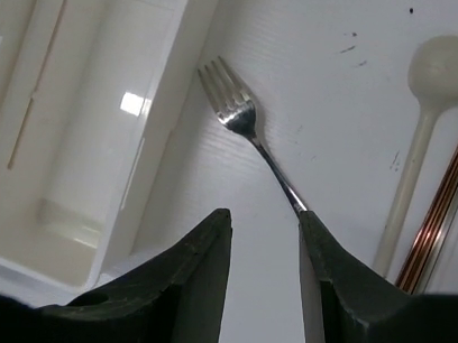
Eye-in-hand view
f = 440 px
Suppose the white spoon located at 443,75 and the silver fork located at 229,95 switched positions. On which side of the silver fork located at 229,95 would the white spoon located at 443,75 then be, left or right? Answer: Left.
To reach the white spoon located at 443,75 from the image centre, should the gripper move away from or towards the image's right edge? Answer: Towards.
